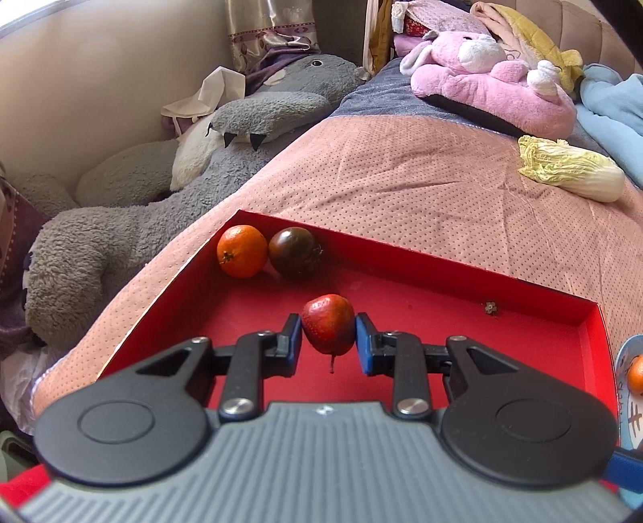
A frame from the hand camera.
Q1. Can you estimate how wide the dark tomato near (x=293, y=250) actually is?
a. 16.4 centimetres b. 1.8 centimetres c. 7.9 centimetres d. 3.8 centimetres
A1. d.

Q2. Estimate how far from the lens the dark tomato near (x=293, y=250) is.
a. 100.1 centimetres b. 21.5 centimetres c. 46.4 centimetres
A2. b.

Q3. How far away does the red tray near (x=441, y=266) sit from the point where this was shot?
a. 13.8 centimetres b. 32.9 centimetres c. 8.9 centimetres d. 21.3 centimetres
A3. d.

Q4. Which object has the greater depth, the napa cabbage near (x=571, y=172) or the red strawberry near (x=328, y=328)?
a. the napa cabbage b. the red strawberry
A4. a.

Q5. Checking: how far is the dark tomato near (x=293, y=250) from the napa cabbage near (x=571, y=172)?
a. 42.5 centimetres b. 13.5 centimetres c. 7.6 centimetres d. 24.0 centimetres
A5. a.

